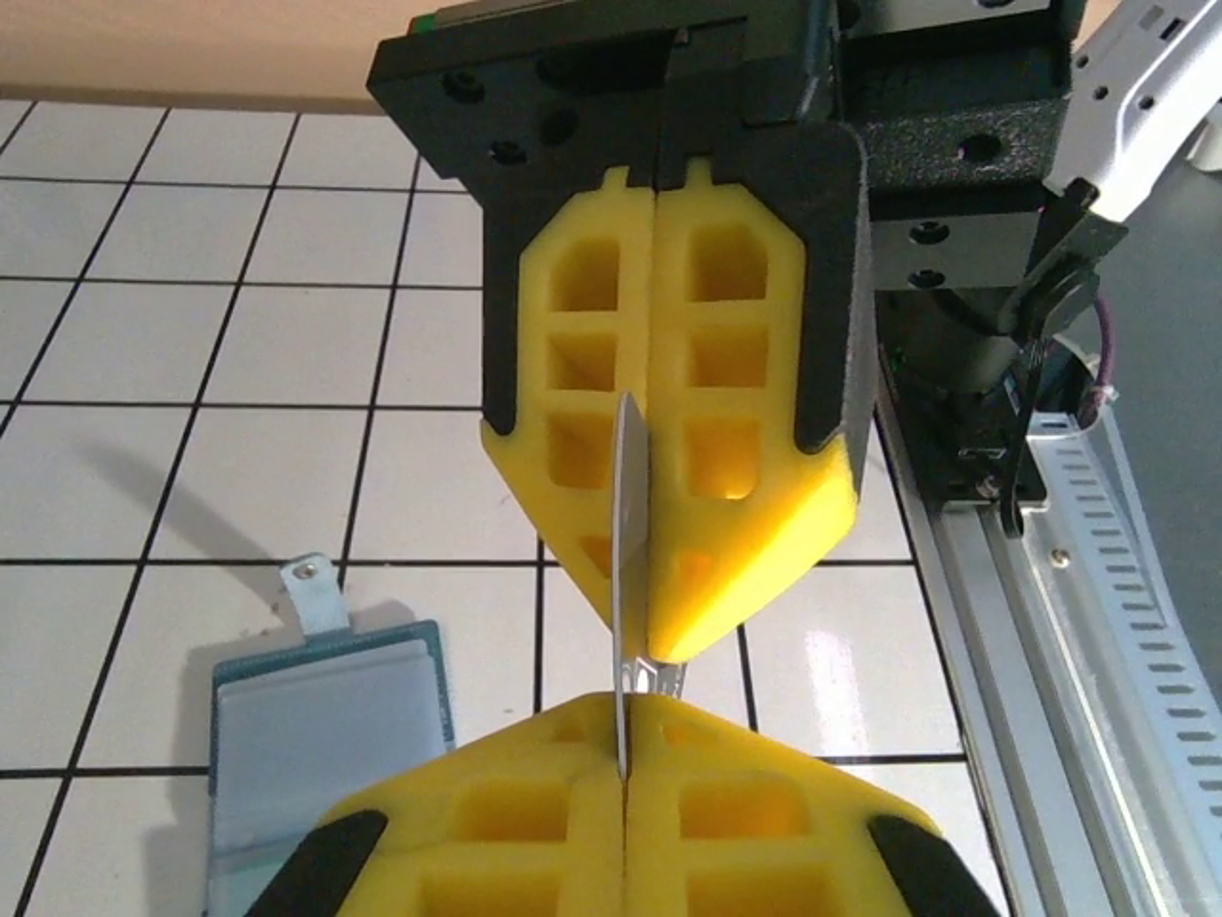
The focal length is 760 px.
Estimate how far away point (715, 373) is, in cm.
10.2
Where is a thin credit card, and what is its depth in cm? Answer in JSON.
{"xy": [621, 574], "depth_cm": 9.1}
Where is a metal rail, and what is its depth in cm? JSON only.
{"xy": [1041, 631], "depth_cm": 38.4}
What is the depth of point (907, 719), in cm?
35.5
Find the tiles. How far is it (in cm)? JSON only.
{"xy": [146, 826], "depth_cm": 31.1}
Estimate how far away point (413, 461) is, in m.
0.42
